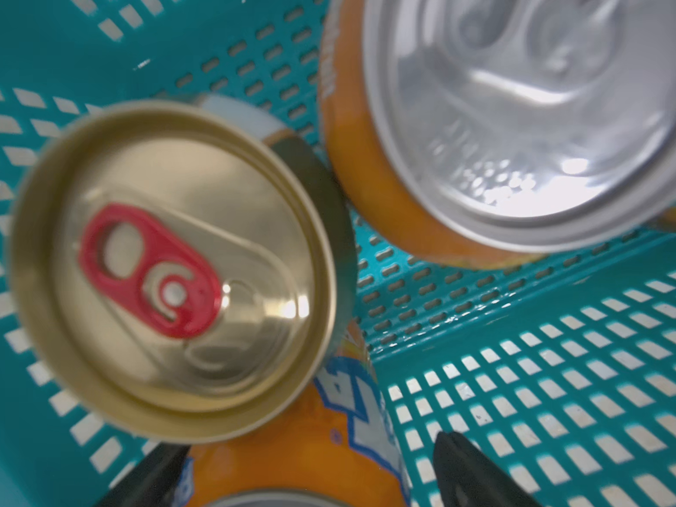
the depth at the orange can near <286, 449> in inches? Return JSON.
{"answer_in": 2.5}
